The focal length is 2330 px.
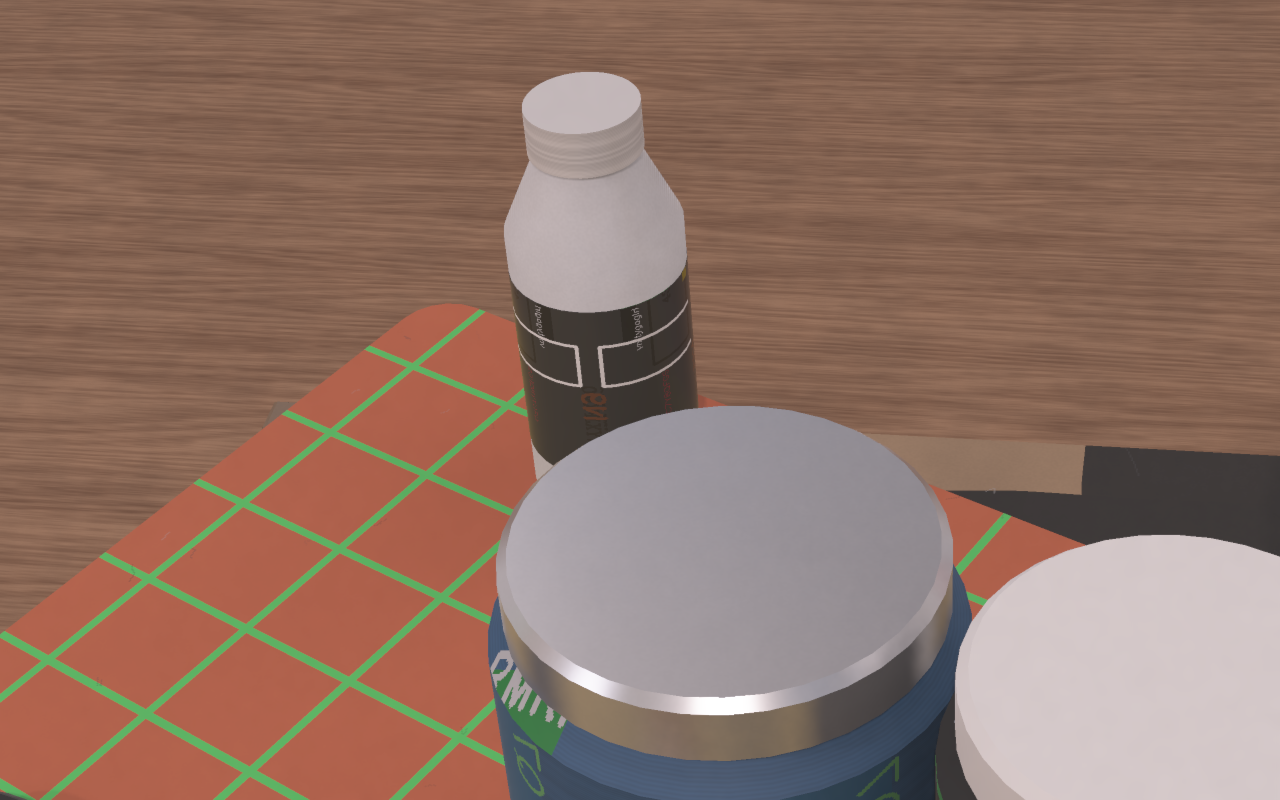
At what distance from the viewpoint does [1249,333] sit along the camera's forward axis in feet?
6.39

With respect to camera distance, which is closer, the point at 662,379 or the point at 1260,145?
the point at 662,379

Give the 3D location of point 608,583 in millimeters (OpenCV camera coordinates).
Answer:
(-6, 32, 410)

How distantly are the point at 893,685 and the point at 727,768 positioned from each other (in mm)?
32

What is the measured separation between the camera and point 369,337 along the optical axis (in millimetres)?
2035

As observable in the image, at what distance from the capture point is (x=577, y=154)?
22.67 inches

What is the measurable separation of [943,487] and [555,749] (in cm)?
25.6

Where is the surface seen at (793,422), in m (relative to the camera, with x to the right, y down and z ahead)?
(0.029, 0.004, 0.441)

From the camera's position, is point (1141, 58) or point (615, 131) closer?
point (615, 131)

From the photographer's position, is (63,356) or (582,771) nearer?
(582,771)

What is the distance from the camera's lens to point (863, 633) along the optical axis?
0.40 m

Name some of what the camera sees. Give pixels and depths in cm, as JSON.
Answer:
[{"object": "jar", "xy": [726, 616], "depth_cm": 40.1}]

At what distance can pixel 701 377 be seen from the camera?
1955 mm

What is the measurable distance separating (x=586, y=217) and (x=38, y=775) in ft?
0.64

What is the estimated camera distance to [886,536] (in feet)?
1.36

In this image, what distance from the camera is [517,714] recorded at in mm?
413

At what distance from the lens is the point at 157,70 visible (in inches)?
95.96

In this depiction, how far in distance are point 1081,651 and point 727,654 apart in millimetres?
60
